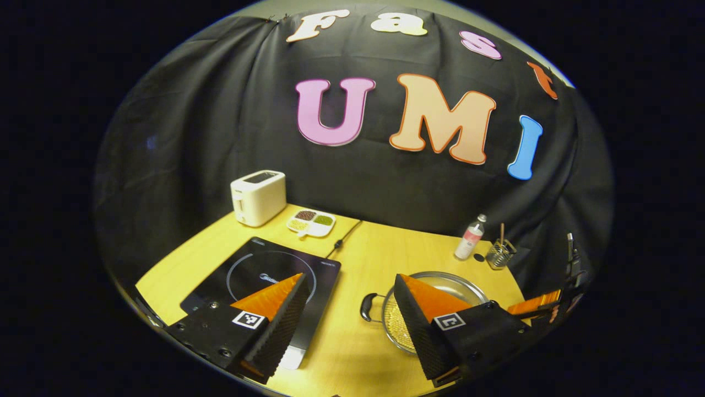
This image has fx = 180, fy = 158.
How do the induction cooktop at column 264, row 272 and the divided dish at column 311, row 222 compare, which is closer to the camera?
Answer: The induction cooktop, by the look of it.
what is distance between the white toaster at column 258, row 196 and the induction cooktop at column 264, row 272
Answer: Looks like 303 mm.
Which is at less depth: the spot at column 248, row 291 or the white toaster at column 258, row 196?
Answer: Closer: the spot at column 248, row 291
Distance from the spot at column 370, row 327 to the divided dish at column 311, row 222?
Answer: Around 446 mm, point to point.
which of the spot at column 372, row 279 and the spot at column 370, row 327 does the camera see from farther away
Answer: The spot at column 372, row 279 lies farther out.
